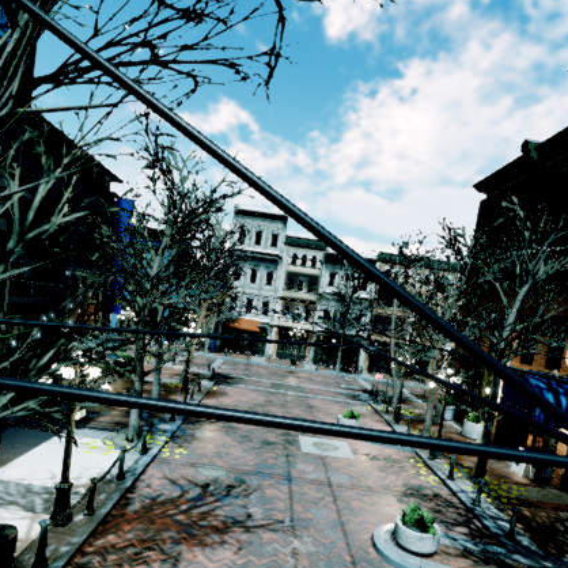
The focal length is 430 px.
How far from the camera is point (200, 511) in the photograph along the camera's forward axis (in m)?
10.2

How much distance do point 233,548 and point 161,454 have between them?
5651 mm

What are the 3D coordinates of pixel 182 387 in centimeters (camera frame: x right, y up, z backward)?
(-546, -573, -2280)

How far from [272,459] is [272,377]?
17.8 m

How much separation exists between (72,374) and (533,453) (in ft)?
29.5

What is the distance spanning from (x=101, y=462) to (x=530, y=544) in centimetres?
1193

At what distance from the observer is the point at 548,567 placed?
9.64 m

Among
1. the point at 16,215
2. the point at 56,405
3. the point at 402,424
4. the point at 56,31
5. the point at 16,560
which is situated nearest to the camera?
the point at 56,31

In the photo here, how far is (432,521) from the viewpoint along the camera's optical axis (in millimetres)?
9751

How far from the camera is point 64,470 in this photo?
863cm

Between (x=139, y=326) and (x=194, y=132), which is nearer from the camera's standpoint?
(x=194, y=132)

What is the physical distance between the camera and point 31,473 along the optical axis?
10696 millimetres

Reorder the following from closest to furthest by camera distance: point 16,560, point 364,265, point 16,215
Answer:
point 364,265 → point 16,215 → point 16,560

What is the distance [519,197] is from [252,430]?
674 inches

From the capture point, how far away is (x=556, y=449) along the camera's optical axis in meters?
17.3

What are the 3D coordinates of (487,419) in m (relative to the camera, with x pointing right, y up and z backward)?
(7.12, -4.83, -14.89)

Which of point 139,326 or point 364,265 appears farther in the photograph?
point 139,326

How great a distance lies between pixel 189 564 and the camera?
803cm

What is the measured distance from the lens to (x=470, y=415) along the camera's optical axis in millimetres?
21644

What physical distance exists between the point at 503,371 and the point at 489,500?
15.3m

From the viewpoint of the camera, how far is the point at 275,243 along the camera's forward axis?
43.7m

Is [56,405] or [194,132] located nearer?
[194,132]

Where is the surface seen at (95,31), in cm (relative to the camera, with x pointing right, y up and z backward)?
(-215, 281, -532)
